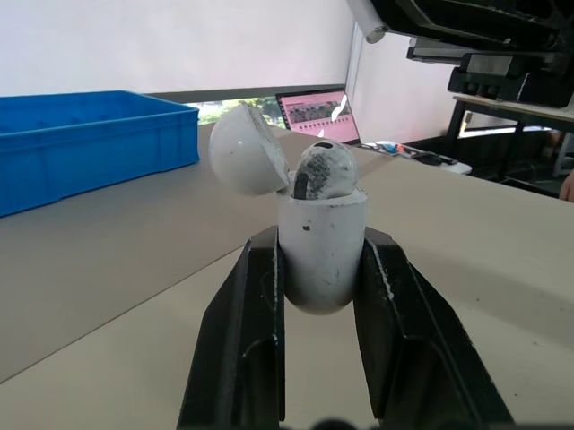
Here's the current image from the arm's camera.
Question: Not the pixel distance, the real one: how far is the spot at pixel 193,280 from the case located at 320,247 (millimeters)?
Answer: roughly 233 millimeters

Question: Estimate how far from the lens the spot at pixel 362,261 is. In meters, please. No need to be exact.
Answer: Depth: 0.08 meters.

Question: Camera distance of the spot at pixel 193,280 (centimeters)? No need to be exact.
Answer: Roughly 29 centimeters.

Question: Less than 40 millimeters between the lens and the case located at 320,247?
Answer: No.

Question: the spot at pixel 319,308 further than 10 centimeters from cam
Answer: No.

